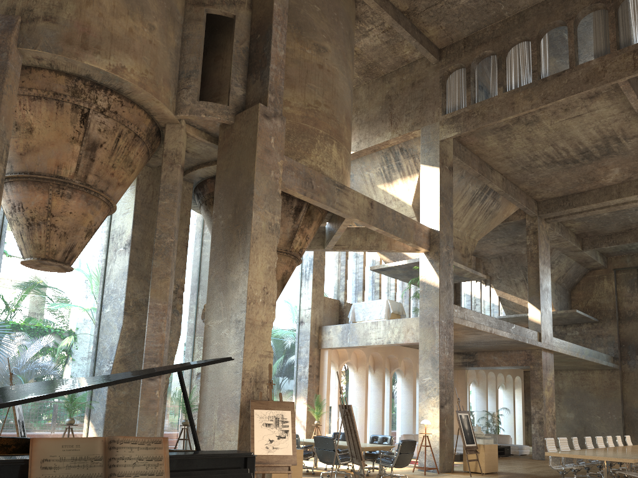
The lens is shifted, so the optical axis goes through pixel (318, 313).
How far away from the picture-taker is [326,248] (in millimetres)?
14695

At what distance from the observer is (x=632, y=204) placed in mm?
18879

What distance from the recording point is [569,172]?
17829 mm

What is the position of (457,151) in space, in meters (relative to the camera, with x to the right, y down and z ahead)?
(4.03, -4.72, 16.01)

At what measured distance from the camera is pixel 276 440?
8063 millimetres

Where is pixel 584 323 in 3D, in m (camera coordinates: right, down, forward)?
(13.25, 0.52, 27.29)

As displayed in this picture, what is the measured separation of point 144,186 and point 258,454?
21.3 ft

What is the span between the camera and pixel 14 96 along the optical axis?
7790 mm

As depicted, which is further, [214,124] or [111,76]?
[214,124]

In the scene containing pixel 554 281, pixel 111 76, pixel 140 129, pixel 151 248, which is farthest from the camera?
pixel 554 281

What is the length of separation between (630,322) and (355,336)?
55.6 ft

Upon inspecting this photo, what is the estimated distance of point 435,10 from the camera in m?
13.9

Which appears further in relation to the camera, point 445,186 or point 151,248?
point 445,186

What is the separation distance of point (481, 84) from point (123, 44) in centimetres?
1323

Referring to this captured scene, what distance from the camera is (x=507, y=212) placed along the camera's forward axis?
66.5ft

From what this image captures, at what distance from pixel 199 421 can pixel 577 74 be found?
11.4 metres

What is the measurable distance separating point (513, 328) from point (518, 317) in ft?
29.3

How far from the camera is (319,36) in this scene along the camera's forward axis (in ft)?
39.8

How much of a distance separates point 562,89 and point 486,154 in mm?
4107

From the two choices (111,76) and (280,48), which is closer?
(111,76)

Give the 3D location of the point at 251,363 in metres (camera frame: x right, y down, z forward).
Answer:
(-1.06, 0.79, 8.57)

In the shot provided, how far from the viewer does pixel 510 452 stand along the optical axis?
20.1m

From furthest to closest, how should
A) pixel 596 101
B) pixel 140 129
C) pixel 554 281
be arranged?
1. pixel 554 281
2. pixel 596 101
3. pixel 140 129
